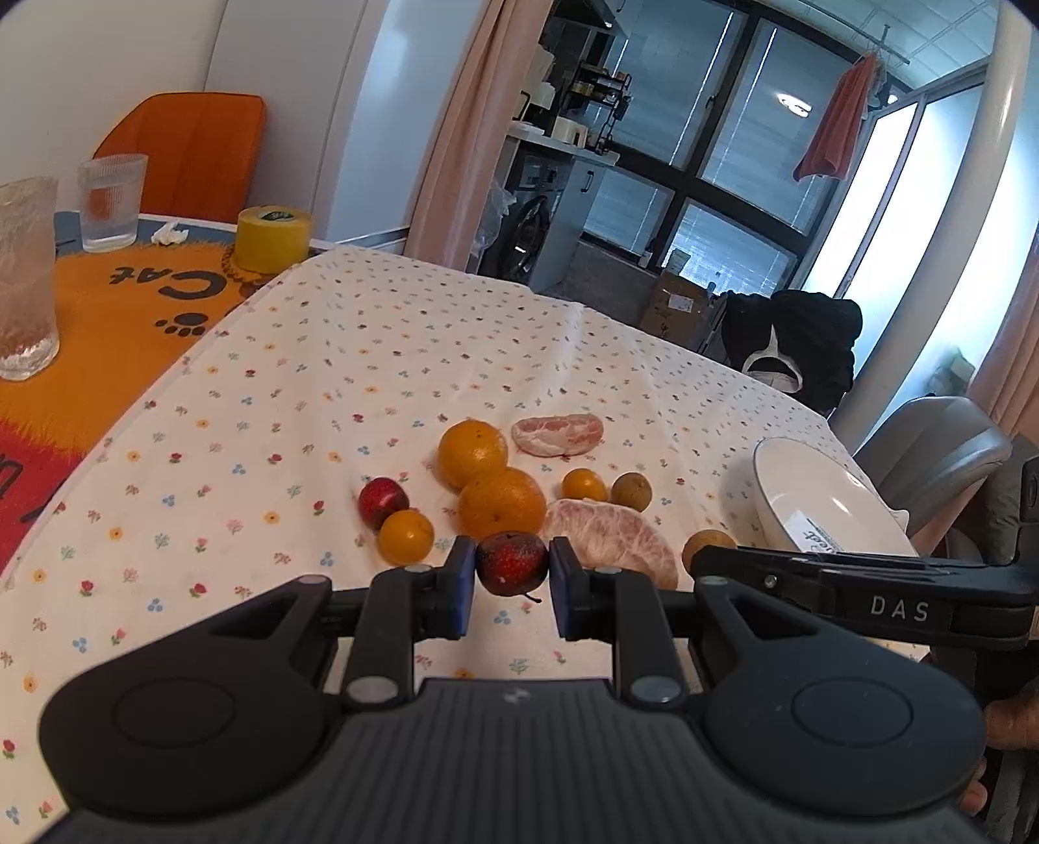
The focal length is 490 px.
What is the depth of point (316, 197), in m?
0.827
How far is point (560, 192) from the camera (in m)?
1.988
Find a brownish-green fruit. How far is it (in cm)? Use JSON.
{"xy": [633, 491], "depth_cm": 28.8}
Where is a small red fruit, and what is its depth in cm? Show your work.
Position in the image: (380, 499)
Edge pixels: (360, 515), (400, 486)
Span in the image = √((400 − 360)² + (515 − 486)²) = 49 px
Physical span ≈ 2.3 cm
Distance = focal length × physical span / span in the image = 490 × 2.3 / 49 = 23.0 cm
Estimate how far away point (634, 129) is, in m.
2.397
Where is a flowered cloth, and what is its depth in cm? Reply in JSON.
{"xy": [221, 491], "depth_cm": 20.6}
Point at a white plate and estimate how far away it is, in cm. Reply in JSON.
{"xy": [810, 502], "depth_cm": 37.5}
